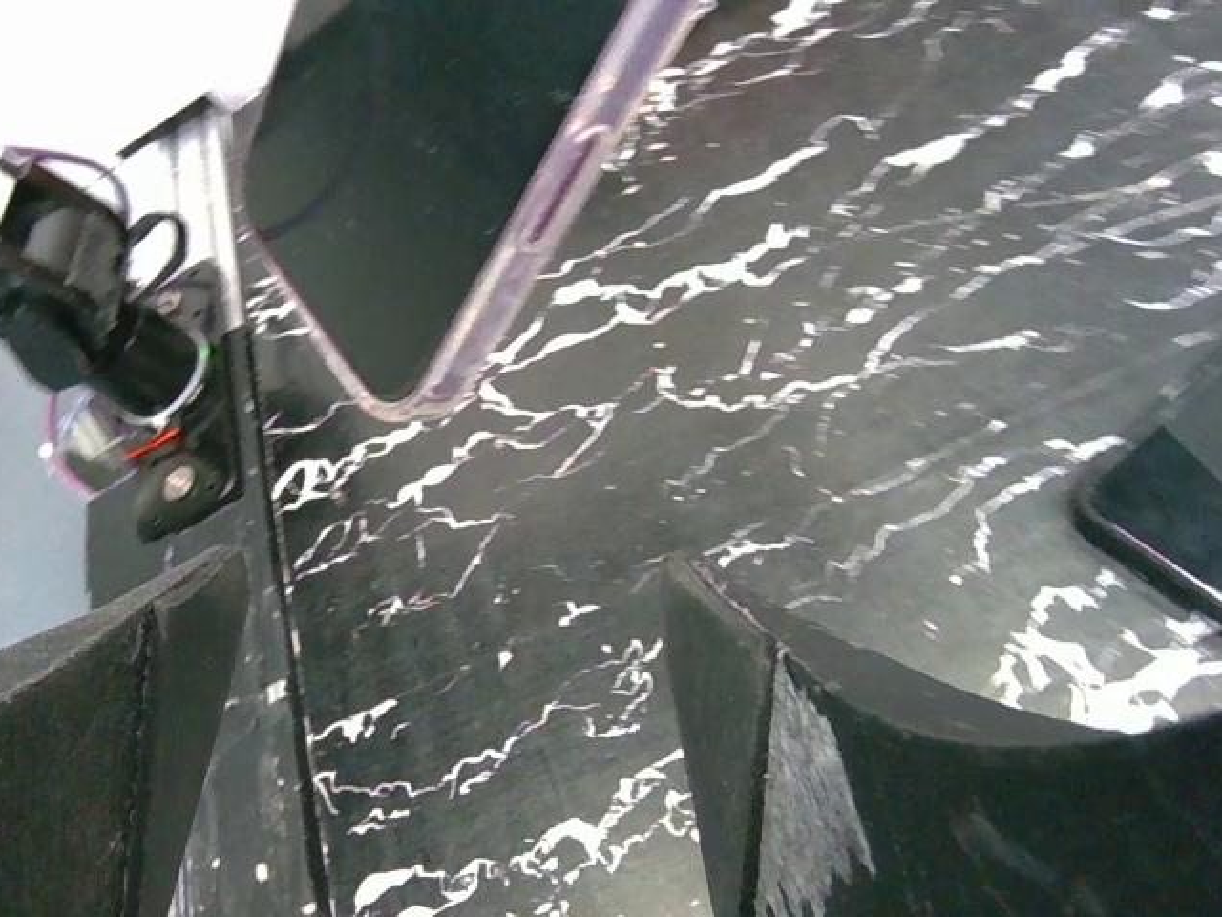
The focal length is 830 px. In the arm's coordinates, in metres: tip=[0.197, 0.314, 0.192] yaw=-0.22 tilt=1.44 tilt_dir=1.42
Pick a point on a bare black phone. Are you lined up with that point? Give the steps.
Bare black phone: at (1190, 507)
Going straight down, the gripper lands at: (691, 757)
Error right in the picture ≈ 0.160 m
Error up in the picture ≈ 0.052 m
Picture right, in the arm's axes = (cos(yaw), sin(yaw)) = (cos(-0.22), sin(-0.22)) = (0.976, -0.218)
Picture up, in the arm's axes = (-sin(yaw), cos(yaw)) = (0.218, 0.976)
Move = error right × picture right + error up × picture up = 0.160 × (0.976, -0.218) + 0.052 × (0.218, 0.976) = (0.167, 0.016) m
Goal = tip + move = (0.197, 0.314) + (0.167, 0.016) = (0.364, 0.330) m
Length of the move = √(0.167² + 0.016²) = 0.168 m
Lined up (within 0.02 m)? 0.168 ≥ 0.02, so no
